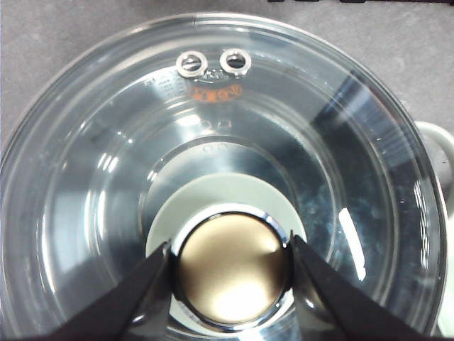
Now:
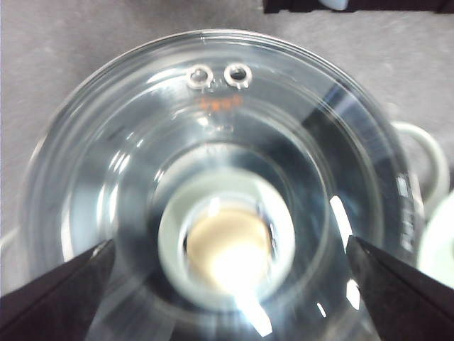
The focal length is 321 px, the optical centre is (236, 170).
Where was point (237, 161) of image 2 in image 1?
[237, 160]
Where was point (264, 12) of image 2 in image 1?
[269, 1]
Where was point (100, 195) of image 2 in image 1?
[86, 201]
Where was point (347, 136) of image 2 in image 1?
[362, 137]
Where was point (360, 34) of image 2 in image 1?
[370, 26]
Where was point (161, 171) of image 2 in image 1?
[153, 173]
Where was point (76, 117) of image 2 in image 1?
[54, 112]
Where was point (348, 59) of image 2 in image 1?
[357, 52]
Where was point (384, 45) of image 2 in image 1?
[396, 38]
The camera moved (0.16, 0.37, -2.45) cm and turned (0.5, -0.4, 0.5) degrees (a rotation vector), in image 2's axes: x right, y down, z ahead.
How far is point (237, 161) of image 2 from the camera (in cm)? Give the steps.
Same point in image 1: (237, 160)
Lens distortion: small
With the camera's turn undone = (237, 160) rotated by (-0.5, 0.4, -0.5) degrees = (239, 163)
Parallax in x = 239 − 237 = 2 px, too small to triangulate
Depth ≈ 30.7 cm
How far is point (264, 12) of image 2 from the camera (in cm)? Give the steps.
Same point in image 1: (269, 1)
Lens distortion: small
With the camera's turn undone = (269, 1) rotated by (-0.5, 0.4, -0.5) degrees = (270, 4)
Parallax in y = 4 − 12 = -8 px, too small to triangulate
Depth ≈ 34.3 cm
